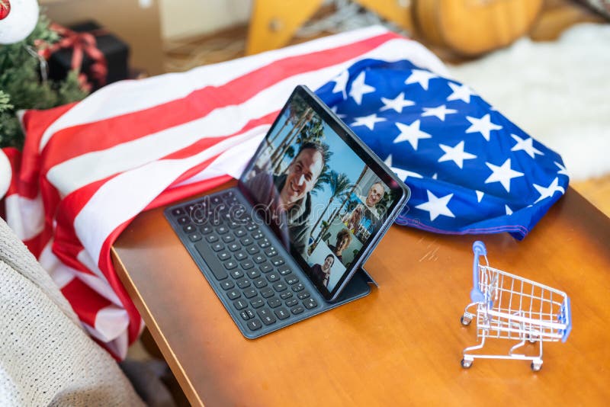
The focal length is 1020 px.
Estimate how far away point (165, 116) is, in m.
1.399
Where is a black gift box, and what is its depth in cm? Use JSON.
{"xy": [104, 46], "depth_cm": 188.3}
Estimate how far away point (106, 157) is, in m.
1.325
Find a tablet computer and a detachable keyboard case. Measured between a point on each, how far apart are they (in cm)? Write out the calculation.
Tablet computer: at (322, 191), depth: about 121.5 cm
Detachable keyboard case: at (345, 296), depth: about 117.4 cm
Gap in the image plane: about 12.5 cm
Depth gap = 121.5 - 117.4 = 4.1 cm
Total distance = sqrt(gap in the image plane^2 + depth gap^2) = sqrt(12.5^2 + 4.1^2) = 13.2 cm
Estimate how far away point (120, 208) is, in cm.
124.8
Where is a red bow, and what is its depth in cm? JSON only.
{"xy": [79, 52], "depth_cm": 184.2}
